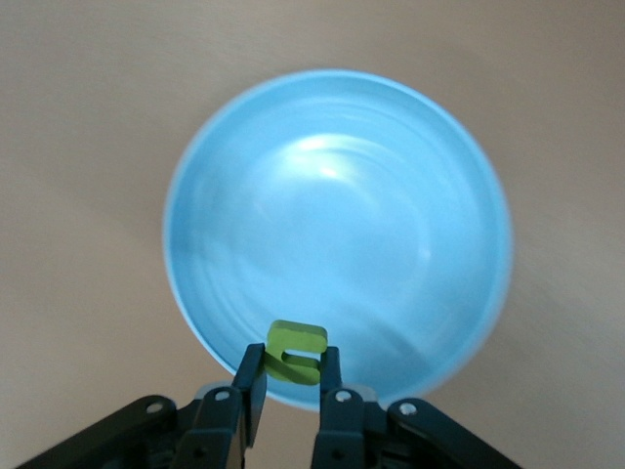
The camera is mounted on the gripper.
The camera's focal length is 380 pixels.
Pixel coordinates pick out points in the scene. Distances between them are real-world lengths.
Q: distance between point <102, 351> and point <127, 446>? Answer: Approximately 21.8 centimeters.
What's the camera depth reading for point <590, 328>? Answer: Maybe 22.7 centimeters.
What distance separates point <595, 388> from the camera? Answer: Roughly 23.2 centimeters.
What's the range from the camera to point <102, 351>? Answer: I'd say 28.1 centimeters.
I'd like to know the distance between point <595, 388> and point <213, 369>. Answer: roughly 24.9 centimeters
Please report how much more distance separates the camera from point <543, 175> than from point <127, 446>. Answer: Point <543, 175> sits 12.1 centimeters further back.
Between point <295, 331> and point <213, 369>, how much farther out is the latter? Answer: Looks like 12.3 centimeters.
